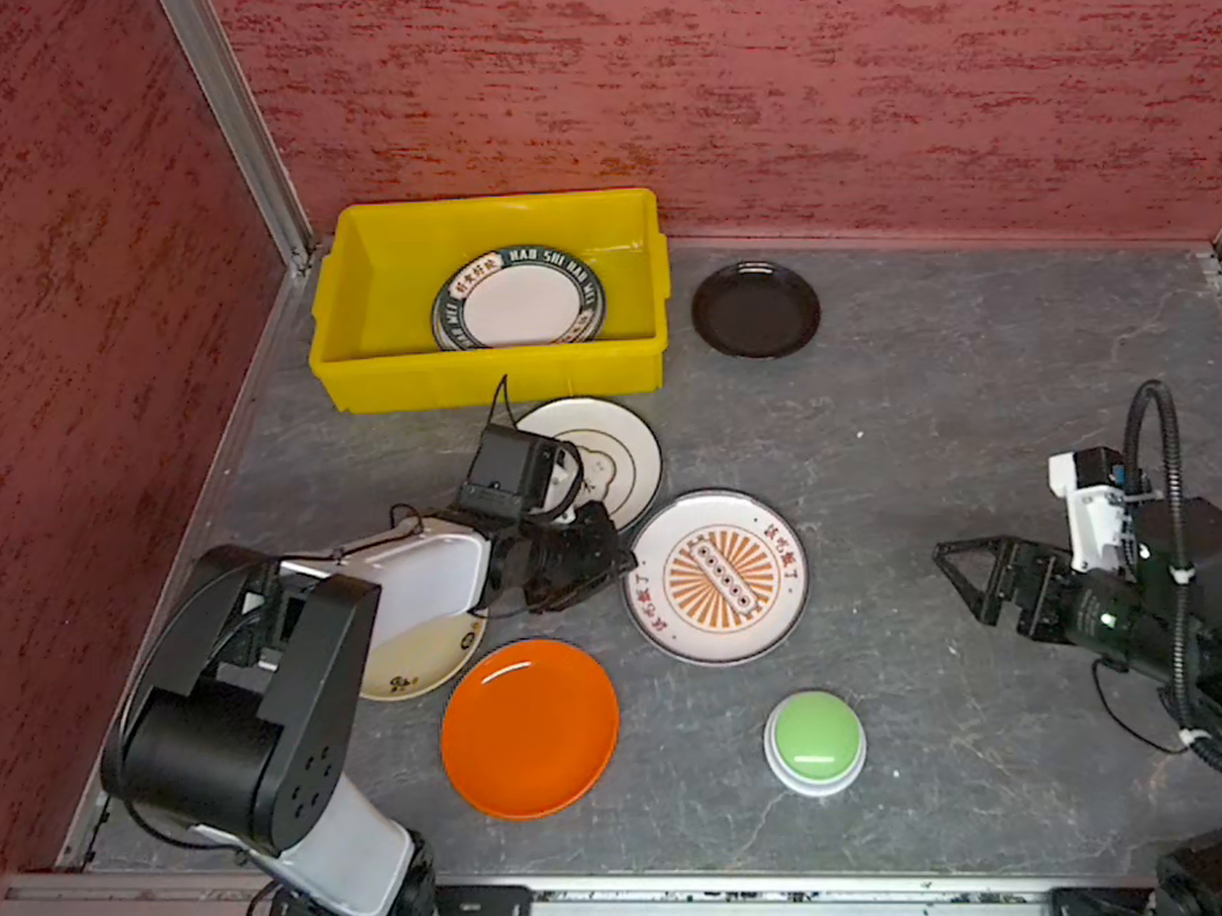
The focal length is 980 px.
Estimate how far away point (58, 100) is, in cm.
83.8
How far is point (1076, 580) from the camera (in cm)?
70.6
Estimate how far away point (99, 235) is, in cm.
88.7
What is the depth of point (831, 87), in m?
1.098
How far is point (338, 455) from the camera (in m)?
1.044
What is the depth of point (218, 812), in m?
0.451
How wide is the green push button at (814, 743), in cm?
9.1
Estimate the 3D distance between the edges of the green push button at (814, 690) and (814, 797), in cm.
8.8
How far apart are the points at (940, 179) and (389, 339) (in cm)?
68.8
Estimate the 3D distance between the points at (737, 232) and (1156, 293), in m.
0.526
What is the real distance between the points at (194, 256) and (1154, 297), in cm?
110.9
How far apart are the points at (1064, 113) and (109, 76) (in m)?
0.984
